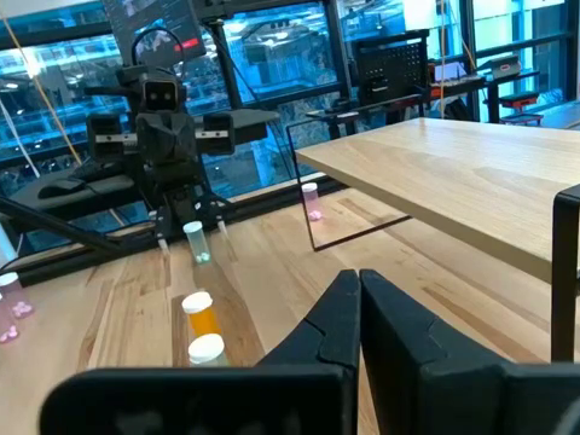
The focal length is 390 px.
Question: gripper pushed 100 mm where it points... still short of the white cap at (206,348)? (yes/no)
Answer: Yes.

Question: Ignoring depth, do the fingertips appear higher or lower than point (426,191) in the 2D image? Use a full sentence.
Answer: In the 2D image, the fingertips appear lower than point (426,191).

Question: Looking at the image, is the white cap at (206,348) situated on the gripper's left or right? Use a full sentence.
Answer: From the hand's current position, the white cap at (206,348) is to the left.

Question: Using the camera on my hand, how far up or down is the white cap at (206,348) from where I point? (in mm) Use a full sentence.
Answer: The gripper's vertical error to the white cap at (206,348), expressed in its own frame, is 142 mm down.

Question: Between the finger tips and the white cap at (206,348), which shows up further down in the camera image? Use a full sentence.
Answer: In the camera image, the white cap at (206,348) appears further down.

